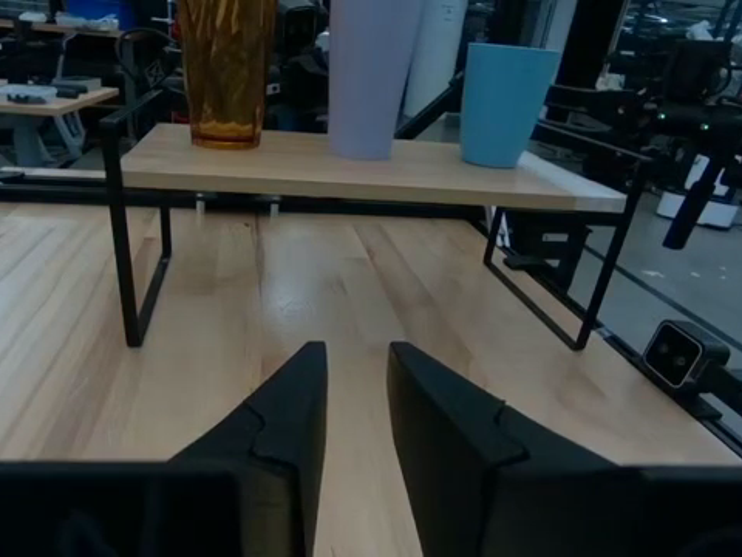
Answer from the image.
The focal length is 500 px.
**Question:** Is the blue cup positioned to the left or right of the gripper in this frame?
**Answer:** Right

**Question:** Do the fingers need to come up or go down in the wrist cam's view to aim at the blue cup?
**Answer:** Up

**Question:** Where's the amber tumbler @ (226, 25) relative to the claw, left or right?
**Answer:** Left

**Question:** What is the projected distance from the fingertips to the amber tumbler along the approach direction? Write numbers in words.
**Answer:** Thirty-seven centimetres

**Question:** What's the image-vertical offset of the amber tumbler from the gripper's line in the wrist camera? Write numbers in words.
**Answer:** Up twelve centimetres

